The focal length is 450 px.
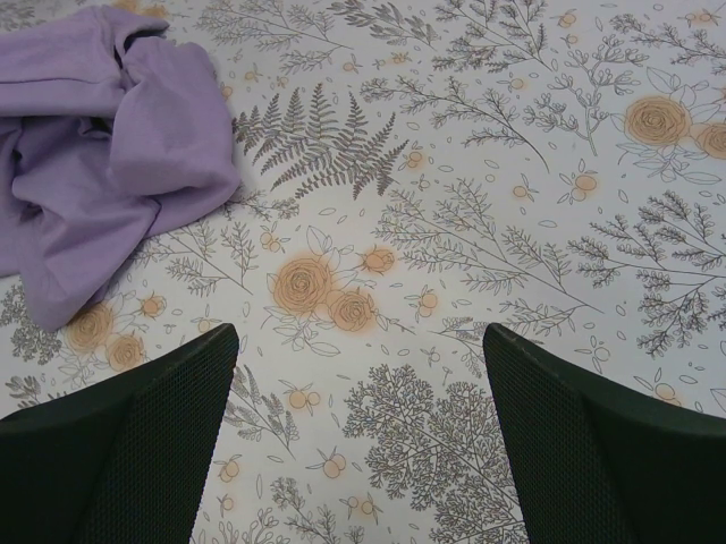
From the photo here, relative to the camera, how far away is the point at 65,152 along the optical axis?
33.1 cm

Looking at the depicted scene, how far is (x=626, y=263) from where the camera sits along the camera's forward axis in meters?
0.273

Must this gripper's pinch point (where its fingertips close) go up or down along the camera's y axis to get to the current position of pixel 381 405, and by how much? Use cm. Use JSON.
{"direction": "down", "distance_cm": 6.0}

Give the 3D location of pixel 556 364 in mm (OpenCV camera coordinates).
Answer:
(46, 21, 107)

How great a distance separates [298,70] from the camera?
1.229 ft

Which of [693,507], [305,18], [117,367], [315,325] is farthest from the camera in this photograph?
[305,18]

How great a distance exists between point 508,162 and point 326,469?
0.236m

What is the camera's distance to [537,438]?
4.12 inches

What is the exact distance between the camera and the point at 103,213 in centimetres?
32.8

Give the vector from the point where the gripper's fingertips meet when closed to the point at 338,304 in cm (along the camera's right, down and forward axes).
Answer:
(-1.5, -0.1, 15.3)

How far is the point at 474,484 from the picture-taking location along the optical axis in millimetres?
252

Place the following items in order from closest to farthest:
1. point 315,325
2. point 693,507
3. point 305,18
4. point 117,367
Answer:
point 693,507
point 315,325
point 117,367
point 305,18

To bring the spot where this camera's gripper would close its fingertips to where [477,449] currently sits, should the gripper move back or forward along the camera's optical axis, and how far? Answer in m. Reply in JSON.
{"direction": "forward", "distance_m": 0.108}

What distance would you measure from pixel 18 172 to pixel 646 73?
0.469 m

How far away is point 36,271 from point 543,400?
0.382 meters

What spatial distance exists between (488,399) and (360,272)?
116mm

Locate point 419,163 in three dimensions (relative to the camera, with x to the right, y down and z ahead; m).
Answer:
(0.040, -0.082, 0.324)

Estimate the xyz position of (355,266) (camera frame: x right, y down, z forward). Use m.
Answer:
(-0.005, -0.007, 0.308)

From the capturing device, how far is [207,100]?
0.361 meters

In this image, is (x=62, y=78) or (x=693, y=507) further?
(x=62, y=78)

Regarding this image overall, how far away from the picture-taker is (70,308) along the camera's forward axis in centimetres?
32.2

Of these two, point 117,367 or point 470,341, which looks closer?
point 470,341

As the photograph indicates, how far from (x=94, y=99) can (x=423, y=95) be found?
238 mm

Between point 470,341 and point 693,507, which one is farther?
point 470,341

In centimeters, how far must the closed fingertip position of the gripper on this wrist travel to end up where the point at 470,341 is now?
14.6

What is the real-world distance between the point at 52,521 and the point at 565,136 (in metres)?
0.333

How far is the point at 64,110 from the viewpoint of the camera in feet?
0.986
